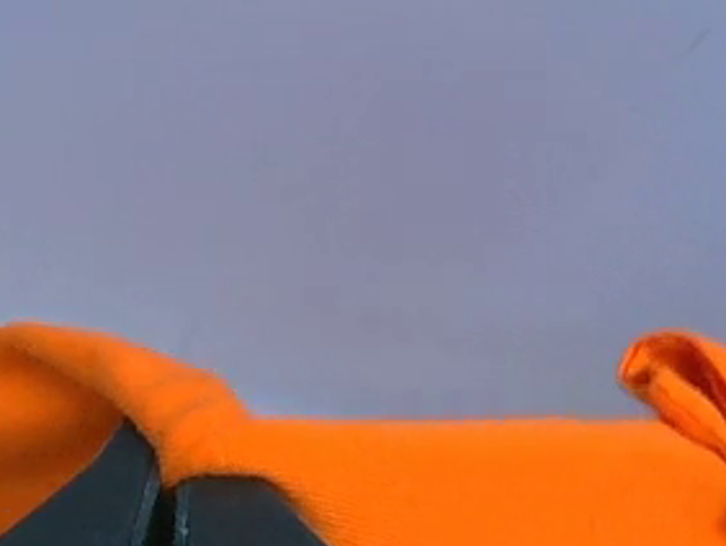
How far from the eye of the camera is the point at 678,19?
0.43 m

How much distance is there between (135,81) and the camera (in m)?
0.41

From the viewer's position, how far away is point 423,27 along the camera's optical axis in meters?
0.41

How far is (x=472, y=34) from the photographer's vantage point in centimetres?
41.7

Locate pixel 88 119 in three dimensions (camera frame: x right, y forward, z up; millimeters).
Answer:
(-117, 419, 65)

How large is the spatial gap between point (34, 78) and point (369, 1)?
0.14 meters

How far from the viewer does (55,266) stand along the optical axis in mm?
486

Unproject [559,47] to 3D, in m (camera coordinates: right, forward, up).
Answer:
(0.080, 0.430, 0.093)

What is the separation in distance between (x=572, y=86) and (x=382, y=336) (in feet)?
0.60

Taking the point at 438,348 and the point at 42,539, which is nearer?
the point at 42,539

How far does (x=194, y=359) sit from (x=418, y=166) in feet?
0.59

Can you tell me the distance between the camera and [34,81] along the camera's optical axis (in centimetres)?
39.9

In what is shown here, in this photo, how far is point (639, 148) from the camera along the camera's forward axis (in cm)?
48.2

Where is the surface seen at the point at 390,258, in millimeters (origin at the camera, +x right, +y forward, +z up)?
(12, 517, 7)

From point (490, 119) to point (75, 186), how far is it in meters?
0.19

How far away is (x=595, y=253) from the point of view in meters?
0.54

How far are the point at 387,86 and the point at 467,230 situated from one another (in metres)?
0.10

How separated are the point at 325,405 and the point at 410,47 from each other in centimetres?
26.3

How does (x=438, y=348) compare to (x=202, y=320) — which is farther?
(x=438, y=348)

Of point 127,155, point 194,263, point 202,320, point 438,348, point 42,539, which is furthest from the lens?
point 438,348

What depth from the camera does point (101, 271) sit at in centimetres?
49.4

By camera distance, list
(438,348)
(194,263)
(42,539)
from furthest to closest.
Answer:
1. (438,348)
2. (194,263)
3. (42,539)
